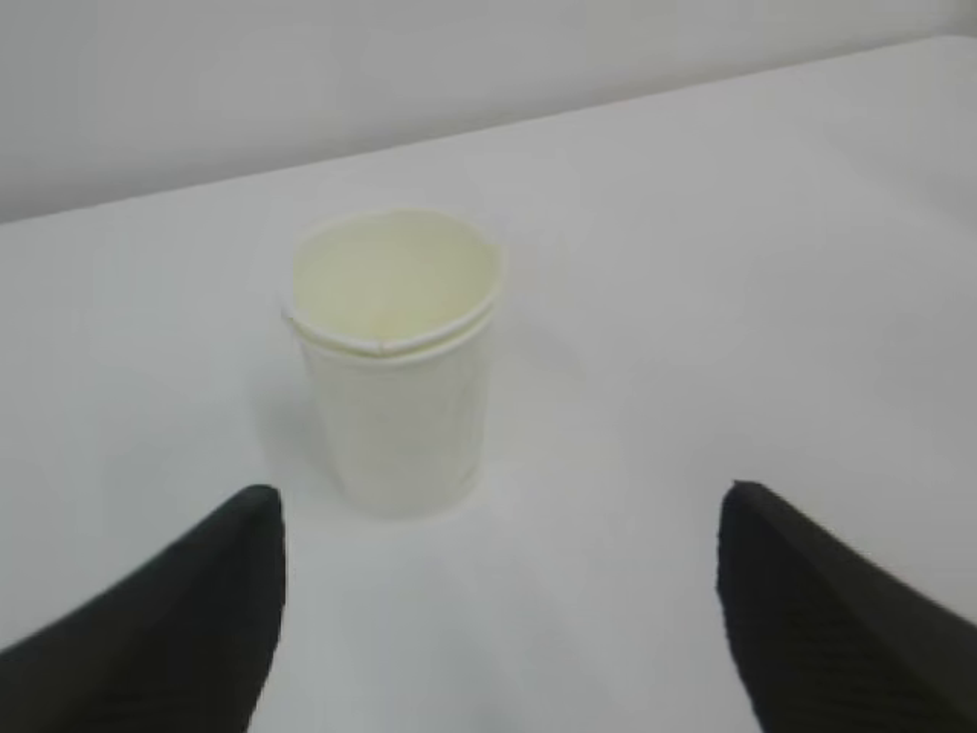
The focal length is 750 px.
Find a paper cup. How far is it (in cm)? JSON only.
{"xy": [402, 400], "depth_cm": 22.0}
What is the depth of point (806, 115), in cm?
53.2
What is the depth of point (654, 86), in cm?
58.2
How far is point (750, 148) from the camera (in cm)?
48.9
